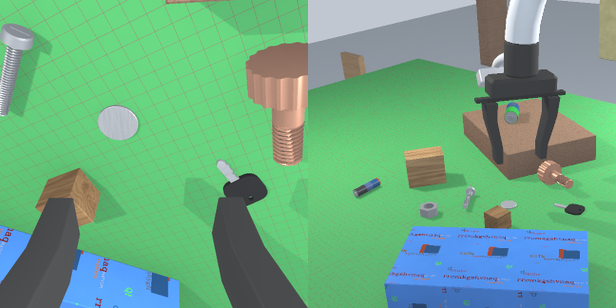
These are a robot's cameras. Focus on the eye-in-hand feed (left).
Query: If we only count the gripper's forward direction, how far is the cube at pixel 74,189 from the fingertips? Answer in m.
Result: around 0.059 metres
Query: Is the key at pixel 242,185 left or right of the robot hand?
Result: right
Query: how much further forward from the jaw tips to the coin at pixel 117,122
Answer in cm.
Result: around 7.4 centimetres
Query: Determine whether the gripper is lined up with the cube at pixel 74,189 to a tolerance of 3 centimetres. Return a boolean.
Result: false
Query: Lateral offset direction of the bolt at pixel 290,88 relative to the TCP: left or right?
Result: right
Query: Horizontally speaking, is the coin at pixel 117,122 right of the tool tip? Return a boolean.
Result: false
